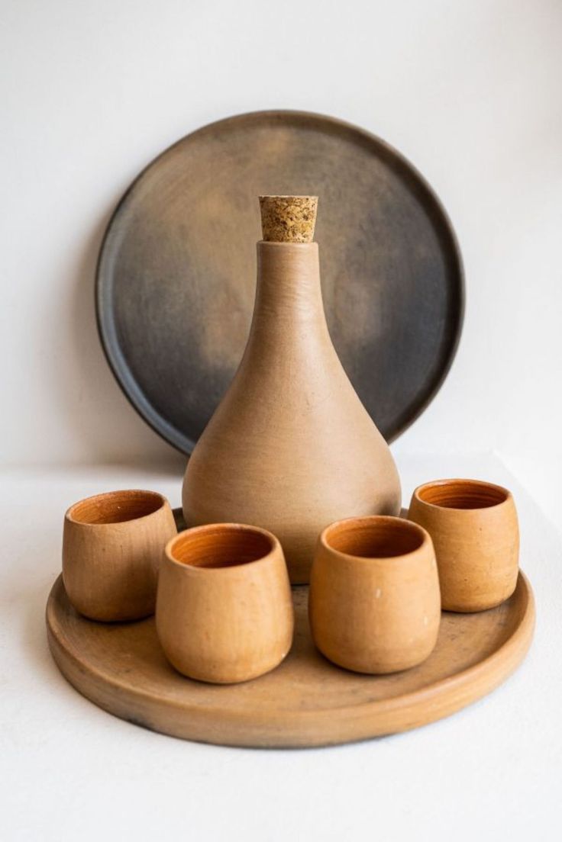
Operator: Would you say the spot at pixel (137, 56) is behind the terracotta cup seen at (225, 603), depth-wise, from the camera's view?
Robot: Yep
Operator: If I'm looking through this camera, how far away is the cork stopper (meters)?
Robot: 0.736 m
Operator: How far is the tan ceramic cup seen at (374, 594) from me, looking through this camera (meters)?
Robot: 0.638 m
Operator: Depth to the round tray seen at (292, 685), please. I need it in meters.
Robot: 0.653 m
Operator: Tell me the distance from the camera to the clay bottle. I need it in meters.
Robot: 0.738 m
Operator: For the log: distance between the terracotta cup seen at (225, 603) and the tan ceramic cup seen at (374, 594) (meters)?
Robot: 0.076 m
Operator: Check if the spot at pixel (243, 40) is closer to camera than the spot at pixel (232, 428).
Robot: Nope
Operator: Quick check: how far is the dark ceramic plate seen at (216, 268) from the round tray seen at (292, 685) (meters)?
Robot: 0.462 m
